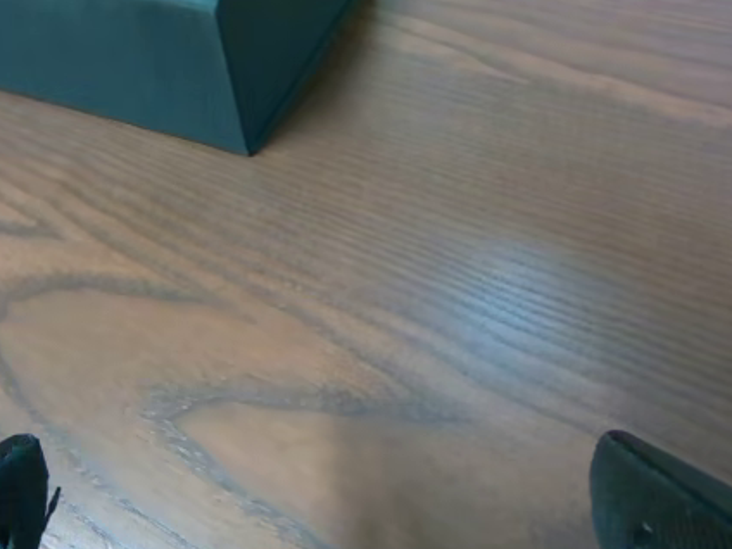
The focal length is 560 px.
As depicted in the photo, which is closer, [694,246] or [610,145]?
[694,246]

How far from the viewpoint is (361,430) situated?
198mm

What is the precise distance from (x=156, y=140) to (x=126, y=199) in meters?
0.039

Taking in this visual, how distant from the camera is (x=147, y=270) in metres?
0.235

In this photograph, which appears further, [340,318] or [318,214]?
[318,214]

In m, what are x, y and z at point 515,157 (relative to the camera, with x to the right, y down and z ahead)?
(0.068, -0.054, 0.266)

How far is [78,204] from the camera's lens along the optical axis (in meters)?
0.255

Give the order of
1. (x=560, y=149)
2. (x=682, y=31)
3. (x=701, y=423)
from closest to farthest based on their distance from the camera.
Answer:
(x=701, y=423) → (x=560, y=149) → (x=682, y=31)

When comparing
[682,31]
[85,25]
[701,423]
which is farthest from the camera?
[682,31]

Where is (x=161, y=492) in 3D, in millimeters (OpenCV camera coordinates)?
(-70, 75, 186)

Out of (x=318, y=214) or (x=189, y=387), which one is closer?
(x=189, y=387)

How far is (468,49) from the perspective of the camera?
0.310 metres

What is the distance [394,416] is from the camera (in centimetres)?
20.1

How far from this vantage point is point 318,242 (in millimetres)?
242

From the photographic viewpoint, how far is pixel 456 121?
11.04 inches

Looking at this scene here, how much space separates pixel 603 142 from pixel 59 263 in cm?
25.5

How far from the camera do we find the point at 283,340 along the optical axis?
0.711 ft

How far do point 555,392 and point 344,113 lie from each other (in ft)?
0.547

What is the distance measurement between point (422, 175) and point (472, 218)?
1.28 inches

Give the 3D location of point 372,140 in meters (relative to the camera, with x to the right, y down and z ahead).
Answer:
(0.002, -0.065, 0.274)

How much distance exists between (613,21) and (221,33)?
0.223 meters

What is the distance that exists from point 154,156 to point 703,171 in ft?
0.834

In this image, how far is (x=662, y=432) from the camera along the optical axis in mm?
198
